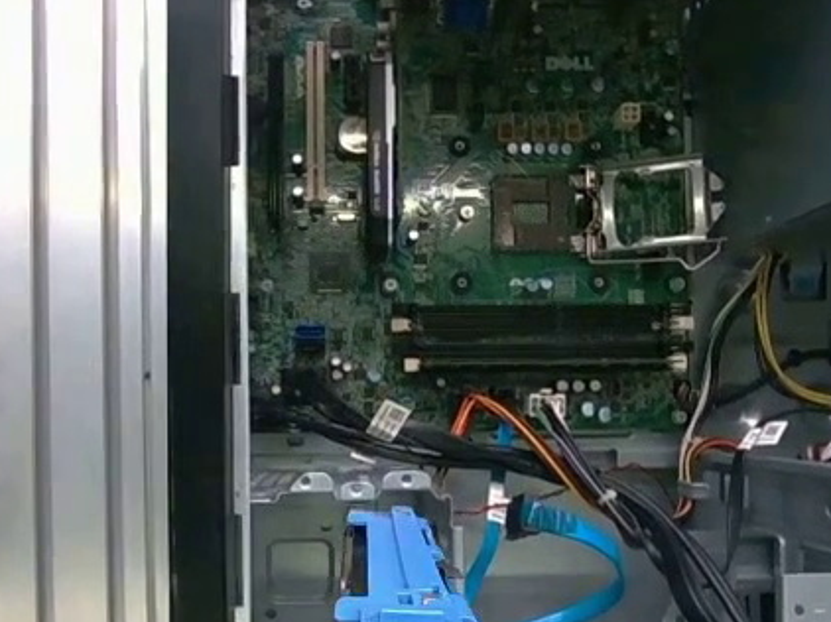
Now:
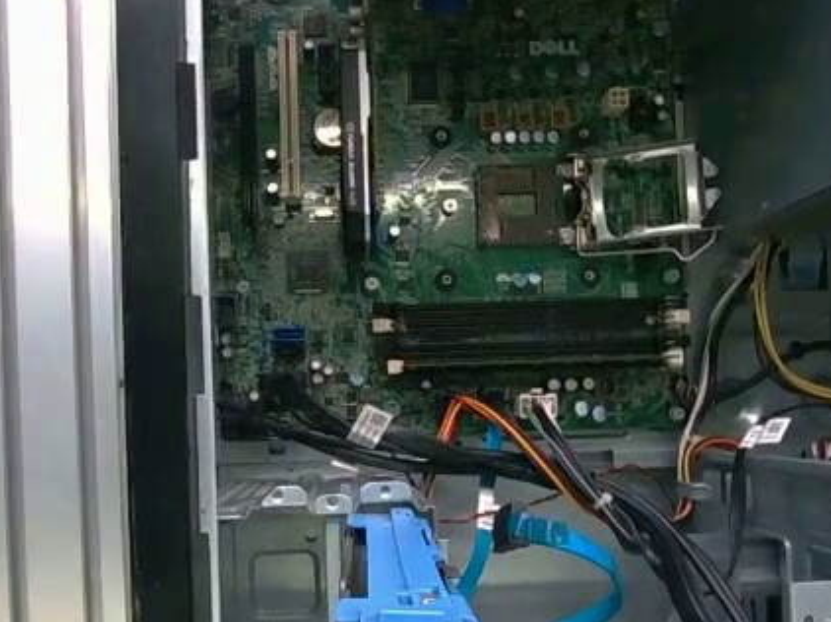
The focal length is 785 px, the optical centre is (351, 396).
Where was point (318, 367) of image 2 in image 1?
[337, 363]
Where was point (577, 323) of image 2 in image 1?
[586, 328]
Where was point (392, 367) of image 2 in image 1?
[409, 365]
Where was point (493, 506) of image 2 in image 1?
[503, 499]
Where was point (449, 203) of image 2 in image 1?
[466, 210]
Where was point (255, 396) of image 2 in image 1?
[276, 390]
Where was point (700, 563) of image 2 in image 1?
[698, 558]
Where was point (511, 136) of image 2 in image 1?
[526, 147]
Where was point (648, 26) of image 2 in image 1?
[660, 45]
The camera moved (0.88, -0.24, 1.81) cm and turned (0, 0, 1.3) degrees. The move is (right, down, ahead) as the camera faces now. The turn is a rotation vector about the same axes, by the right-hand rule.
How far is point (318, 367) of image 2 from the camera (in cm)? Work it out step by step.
Same point in image 1: (337, 363)
Lens distortion: small
With the camera's turn undone = (337, 363) rotated by (0, 0, -1.3) degrees = (336, 363)
Shift in x = 336 - 318 = 18 px
Pixels from centre = 336 - 351 = -15 px
Depth = (focal length · move right - pixels from centre · move ahead) / shift = (785 · 0.88 - (-15) · 1.81) / 18 = (690.8 - (-27.15)) / 18 = 717.95 / 18 = 39.9 cm
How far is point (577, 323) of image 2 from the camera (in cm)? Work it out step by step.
Same point in image 1: (586, 328)
Lens distortion: small
With the camera's turn undone = (586, 328) rotated by (0, 0, -1.3) degrees = (584, 323)
Shift in x = 584 - 577 = 7 px, too small to triangulate
Estimated depth ≈ 39.8 cm
